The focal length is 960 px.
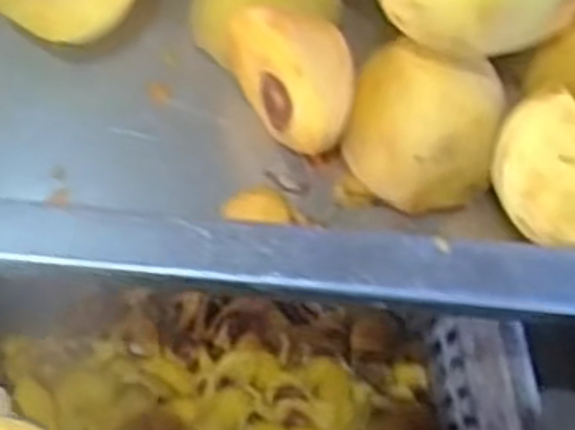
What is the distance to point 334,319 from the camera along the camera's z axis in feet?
2.302

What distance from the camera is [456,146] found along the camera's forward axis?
414 millimetres

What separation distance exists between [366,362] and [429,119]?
1.003ft

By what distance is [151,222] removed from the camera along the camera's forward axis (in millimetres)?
388

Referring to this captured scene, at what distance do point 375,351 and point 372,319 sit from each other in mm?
26

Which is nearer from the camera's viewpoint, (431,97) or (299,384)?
(431,97)

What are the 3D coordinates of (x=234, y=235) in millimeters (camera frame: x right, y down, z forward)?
(-21, 8, 383)

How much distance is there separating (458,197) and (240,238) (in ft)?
0.339

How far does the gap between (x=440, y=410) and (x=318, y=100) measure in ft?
1.013

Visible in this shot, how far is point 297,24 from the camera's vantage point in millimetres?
399

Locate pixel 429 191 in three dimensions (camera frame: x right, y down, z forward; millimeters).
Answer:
(60, -10, 420)

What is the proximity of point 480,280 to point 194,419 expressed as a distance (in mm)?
303

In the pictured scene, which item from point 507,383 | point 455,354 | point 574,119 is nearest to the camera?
point 574,119

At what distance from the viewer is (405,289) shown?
14.56 inches

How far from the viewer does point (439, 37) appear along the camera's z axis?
0.387m

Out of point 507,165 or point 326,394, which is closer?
point 507,165

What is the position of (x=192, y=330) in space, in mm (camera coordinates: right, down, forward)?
(-70, 86, 702)

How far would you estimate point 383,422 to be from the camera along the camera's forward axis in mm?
633

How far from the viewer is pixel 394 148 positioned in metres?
0.411

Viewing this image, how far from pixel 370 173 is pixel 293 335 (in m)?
0.288

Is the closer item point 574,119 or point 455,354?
point 574,119

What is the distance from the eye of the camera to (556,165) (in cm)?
37.8

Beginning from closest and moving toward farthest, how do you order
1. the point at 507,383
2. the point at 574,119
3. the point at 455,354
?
the point at 574,119
the point at 507,383
the point at 455,354
